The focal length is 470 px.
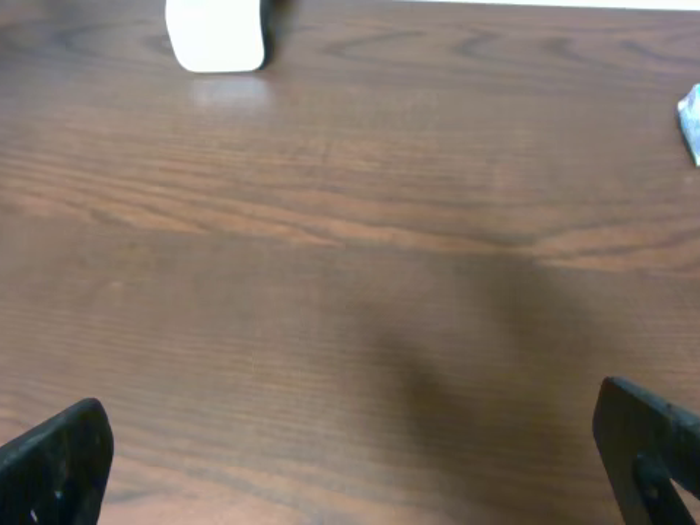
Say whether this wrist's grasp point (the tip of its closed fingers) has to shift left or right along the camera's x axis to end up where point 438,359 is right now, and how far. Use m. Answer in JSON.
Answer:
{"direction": "right", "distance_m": 0.058}

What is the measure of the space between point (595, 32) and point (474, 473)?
1.536 ft

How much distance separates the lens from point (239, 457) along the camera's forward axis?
0.274 meters

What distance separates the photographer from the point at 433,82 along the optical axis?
0.460m

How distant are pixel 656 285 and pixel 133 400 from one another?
357 mm

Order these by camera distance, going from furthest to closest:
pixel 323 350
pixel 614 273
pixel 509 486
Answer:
pixel 614 273
pixel 323 350
pixel 509 486

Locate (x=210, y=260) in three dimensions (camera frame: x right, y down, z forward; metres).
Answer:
(-0.104, -0.002, 0.352)

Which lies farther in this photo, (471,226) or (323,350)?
(471,226)

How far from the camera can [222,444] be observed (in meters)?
0.278

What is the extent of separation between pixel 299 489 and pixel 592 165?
1.099ft

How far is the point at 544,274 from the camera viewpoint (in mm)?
336

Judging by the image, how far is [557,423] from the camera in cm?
27.9

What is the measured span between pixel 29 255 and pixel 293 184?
212 millimetres

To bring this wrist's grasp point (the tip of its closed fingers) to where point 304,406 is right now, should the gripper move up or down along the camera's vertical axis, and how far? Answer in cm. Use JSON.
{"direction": "down", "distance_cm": 5.3}

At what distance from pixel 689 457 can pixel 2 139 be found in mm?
545

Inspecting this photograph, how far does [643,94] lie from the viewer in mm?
442

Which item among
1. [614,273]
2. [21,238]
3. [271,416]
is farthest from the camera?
[21,238]

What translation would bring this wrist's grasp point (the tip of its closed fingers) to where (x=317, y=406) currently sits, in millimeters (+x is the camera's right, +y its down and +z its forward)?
(-18, 53, 194)

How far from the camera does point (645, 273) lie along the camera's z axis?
0.334 m

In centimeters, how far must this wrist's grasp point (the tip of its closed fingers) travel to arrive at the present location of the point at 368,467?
19.3

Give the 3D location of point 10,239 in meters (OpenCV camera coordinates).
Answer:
(-0.270, -0.018, 0.369)

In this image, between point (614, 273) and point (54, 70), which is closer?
point (614, 273)

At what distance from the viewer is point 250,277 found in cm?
34.2

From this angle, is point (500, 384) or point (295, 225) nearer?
point (500, 384)

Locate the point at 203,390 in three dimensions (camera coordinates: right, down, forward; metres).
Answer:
(-0.092, 0.080, 0.297)

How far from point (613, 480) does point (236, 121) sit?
41.7 cm

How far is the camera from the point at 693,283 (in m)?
0.329
